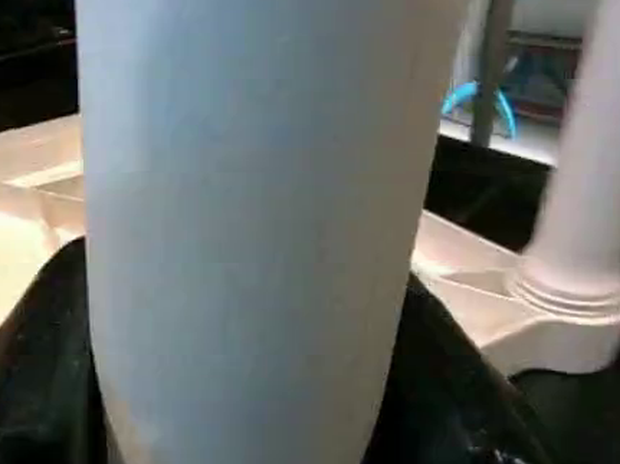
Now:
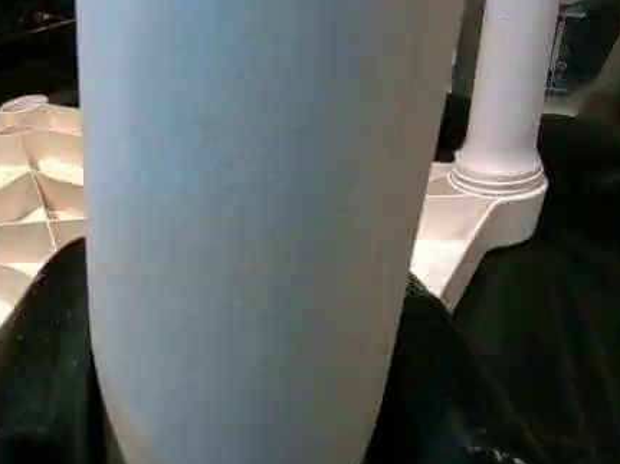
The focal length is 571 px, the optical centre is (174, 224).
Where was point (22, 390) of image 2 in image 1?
on the gripper
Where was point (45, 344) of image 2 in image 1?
on the gripper
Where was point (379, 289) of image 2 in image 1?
on the gripper
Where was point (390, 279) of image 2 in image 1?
on the gripper
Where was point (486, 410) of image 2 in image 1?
on the gripper
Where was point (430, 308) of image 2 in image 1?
on the gripper
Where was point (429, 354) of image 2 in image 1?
on the gripper
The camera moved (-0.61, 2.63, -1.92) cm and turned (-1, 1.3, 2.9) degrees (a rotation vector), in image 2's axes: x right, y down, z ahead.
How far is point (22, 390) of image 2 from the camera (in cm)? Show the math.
Same point in image 1: it moves with the camera, so can't triangulate
Depth by eye ≈ 6.0 cm
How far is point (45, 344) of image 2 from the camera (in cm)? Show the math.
Same point in image 1: it moves with the camera, so can't triangulate
Depth by eye ≈ 6.5 cm
